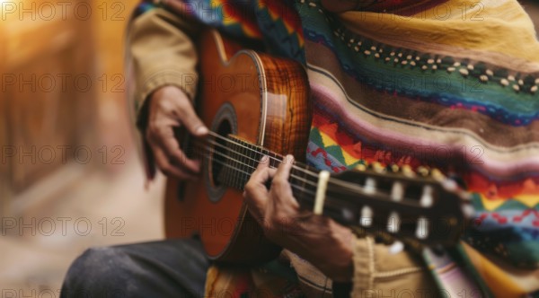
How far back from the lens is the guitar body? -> approx. 1.41 m
